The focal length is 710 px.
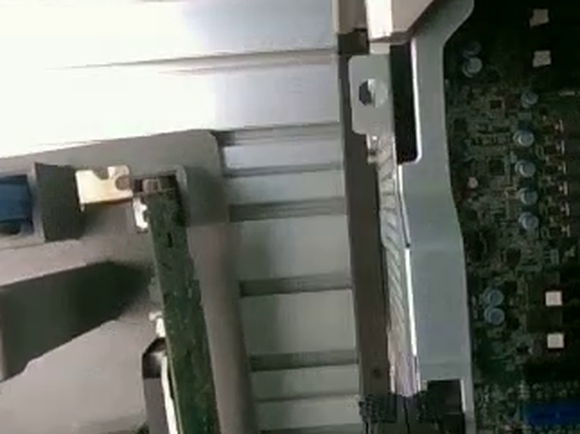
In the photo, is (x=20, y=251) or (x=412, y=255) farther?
(x=20, y=251)

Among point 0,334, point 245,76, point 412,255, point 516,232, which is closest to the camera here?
point 412,255

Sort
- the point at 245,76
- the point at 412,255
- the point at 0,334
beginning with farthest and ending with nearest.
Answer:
1. the point at 245,76
2. the point at 0,334
3. the point at 412,255

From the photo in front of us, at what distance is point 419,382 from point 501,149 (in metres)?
0.177

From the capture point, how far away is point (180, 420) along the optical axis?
0.299 metres

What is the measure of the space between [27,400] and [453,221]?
0.875 feet

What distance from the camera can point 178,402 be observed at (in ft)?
0.978

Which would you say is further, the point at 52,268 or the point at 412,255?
the point at 52,268

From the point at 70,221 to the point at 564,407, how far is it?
0.264m

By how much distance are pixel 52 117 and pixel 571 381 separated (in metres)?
0.299

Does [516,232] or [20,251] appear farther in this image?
[20,251]

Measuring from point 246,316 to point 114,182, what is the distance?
0.097 metres

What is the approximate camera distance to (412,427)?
0.131 m

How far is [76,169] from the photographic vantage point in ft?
1.234

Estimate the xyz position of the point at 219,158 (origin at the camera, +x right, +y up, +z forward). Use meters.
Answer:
(-0.036, 0.031, 0.375)

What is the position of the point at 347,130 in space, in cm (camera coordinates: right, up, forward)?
(2.9, 4.3, 35.1)

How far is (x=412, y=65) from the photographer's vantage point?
0.710ft

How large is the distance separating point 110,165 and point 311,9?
0.434 feet

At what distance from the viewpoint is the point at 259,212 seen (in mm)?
374

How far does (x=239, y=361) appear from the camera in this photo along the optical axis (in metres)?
0.374

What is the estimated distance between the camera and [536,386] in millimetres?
347

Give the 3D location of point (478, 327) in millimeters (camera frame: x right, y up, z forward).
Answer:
(95, -55, 349)

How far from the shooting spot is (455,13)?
0.214 m
